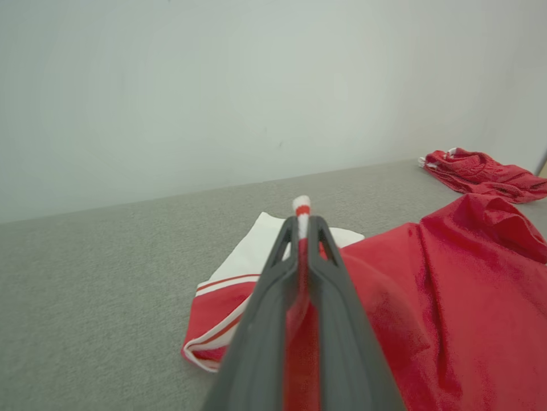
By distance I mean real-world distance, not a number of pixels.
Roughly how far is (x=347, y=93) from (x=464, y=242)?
40.7 cm

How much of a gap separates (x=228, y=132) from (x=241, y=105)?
5.2 cm

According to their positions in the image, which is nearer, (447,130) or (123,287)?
(123,287)

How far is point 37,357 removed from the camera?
184mm

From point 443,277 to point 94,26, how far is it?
1.659 ft

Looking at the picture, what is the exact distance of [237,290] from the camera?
0.209 meters

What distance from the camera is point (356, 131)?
0.611 meters

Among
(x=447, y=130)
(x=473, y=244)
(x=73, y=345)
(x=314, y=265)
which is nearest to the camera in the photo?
(x=314, y=265)

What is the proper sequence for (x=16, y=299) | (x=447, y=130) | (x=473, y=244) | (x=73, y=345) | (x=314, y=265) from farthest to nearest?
(x=447, y=130) → (x=473, y=244) → (x=16, y=299) → (x=73, y=345) → (x=314, y=265)

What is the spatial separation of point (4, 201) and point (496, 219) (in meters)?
0.636

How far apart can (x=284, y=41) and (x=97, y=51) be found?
0.278 m

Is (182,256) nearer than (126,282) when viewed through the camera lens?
No

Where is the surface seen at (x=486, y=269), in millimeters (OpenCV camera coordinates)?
(199, 61, 243)

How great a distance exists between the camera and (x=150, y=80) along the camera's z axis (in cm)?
42.4

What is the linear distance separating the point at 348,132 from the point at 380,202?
0.294 m

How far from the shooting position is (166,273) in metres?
0.243

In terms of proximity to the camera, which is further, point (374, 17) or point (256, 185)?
point (374, 17)

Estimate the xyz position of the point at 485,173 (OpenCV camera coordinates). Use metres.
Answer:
(0.308, -0.047, 0.376)

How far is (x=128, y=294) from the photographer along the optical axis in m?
0.226

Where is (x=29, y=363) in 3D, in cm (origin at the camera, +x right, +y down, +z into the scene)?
(-15.4, 10.0, 18.0)

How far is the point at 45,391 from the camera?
0.548ft

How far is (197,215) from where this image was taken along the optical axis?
1.062ft

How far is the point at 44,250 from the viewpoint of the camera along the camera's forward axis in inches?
10.59
